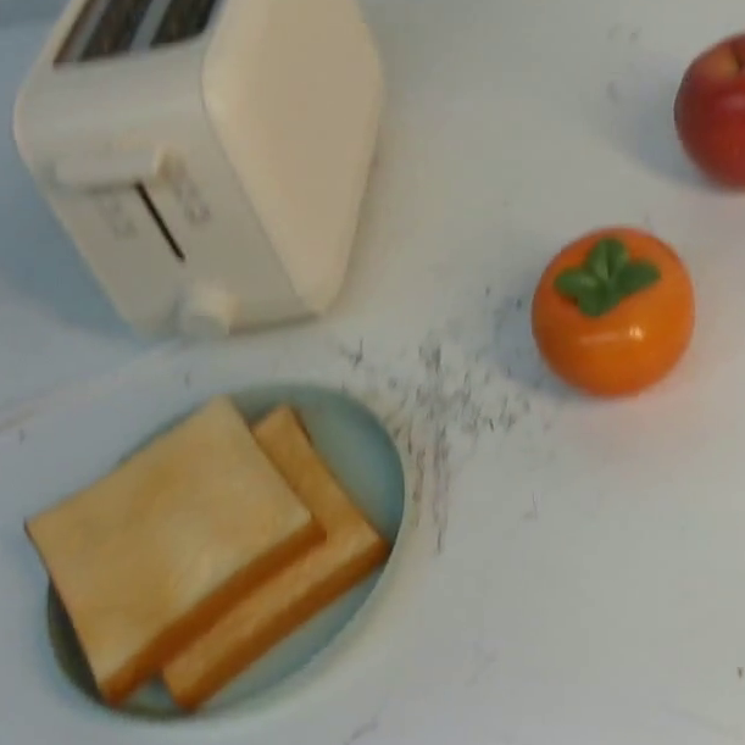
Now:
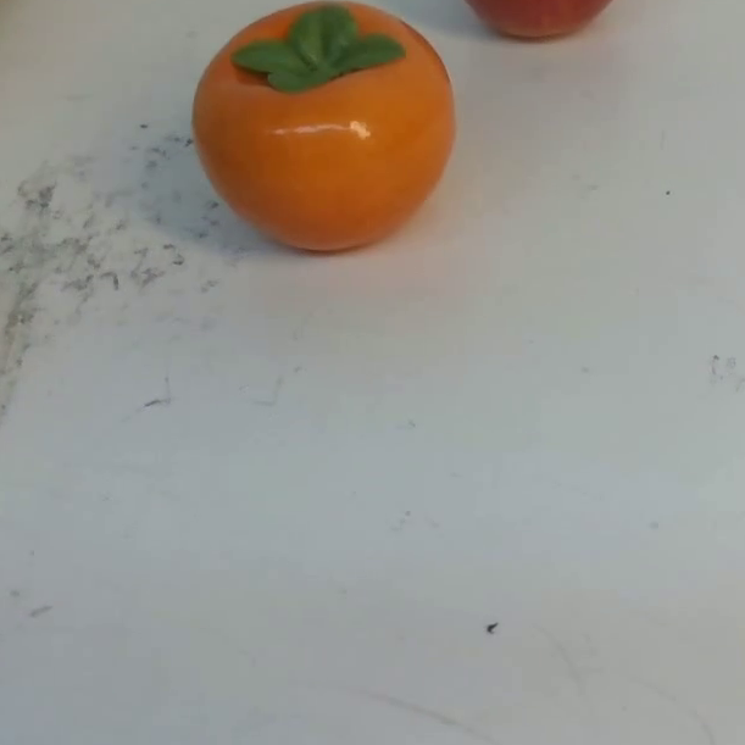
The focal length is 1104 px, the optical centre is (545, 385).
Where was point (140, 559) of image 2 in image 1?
[538, 619]
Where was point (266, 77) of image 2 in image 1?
[576, 302]
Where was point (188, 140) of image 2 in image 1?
[518, 303]
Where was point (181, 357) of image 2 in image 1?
[539, 481]
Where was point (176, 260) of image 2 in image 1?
[524, 406]
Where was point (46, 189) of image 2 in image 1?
[436, 350]
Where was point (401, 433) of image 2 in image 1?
[678, 534]
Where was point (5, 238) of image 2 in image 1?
[419, 392]
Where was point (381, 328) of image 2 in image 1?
[659, 456]
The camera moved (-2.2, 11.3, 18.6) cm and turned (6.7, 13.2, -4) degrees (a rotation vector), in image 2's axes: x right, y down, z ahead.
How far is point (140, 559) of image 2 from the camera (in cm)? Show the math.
Same point in image 1: (538, 619)
Lens distortion: small
Without the rotation = (538, 619) rotated by (-6.7, -13.2, 4) degrees = (252, 758)
Parallax in y = 758 − 559 = 199 px
Pixels from centre = 758 − 385 = 373 px
Depth = (focal length × move down − pixels from centre × move ahead) / parallax = (1104 × 11.3 − 373 × 18.6) / 199 = (12475.2 − 6937.8) / 199 = 5537.4 / 199 = 27.8 cm
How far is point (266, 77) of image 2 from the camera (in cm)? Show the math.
Same point in image 1: (576, 302)
Lens distortion: small
Without the rotation = (576, 302) rotated by (-6.7, -13.2, 4) degrees = (320, 425)
Parallax in y = 425 − 77 = 348 px
Pixels from centre = 425 − 385 = 40 px
Depth = (focal length × move down − pixels from centre × move ahead) / parallax = (1104 × 11.3 − 40 × 18.6) / 348 = (12475.2 − 744) / 348 = 11731.2 / 348 = 33.7 cm
